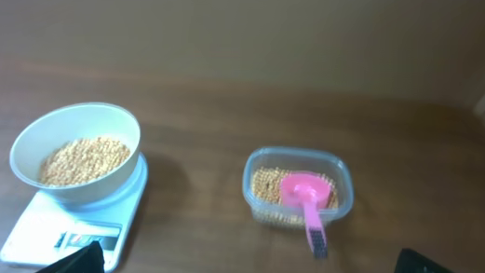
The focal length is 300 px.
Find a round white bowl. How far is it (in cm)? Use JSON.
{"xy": [84, 119], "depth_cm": 48.6}
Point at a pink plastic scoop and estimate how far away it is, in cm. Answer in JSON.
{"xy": [305, 189], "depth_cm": 47.4}
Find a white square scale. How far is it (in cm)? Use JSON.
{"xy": [55, 229], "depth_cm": 41.7}
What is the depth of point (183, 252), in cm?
43.3
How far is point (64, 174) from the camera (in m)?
0.43
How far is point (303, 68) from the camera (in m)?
0.71
